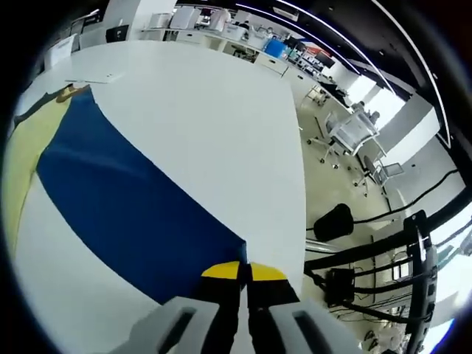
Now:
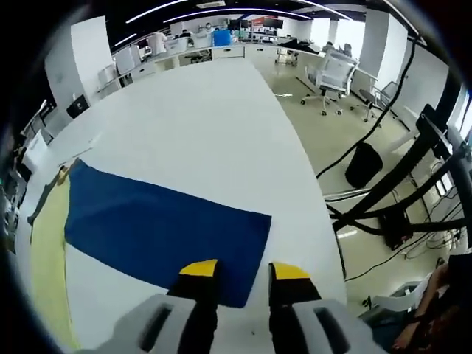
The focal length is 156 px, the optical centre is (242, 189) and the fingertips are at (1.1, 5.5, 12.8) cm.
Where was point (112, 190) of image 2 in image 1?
[105, 144]
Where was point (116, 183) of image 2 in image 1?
[113, 139]
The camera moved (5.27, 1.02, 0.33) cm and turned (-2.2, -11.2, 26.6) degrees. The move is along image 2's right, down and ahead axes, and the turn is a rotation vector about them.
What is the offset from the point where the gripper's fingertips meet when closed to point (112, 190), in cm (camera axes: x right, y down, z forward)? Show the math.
In image 1: (105, 144)
Lens distortion: too large to triangulate
Depth ≈ 15.9 cm
Right of the camera ≈ -17.9 cm
Down from the camera ≈ 0.1 cm
Offset = (right, down, depth) - fingertips = (-17.9, 0.1, 15.9) - (1.1, 5.5, 12.8) = (-19.0, -5.4, 3.1) cm
Would closing now pinch that exact spot? no
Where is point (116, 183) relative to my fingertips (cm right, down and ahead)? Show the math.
In image 1: (113, 139)
Lens distortion: too large to triangulate
Depth ≈ 16.6 cm
Right of the camera ≈ -17.6 cm
Down from the camera ≈ -0.9 cm
Offset = (right, down, depth) - fingertips = (-17.6, -0.9, 16.6) - (1.1, 5.5, 12.8) = (-18.7, -6.4, 3.8) cm
Would closing now pinch that exact spot? no
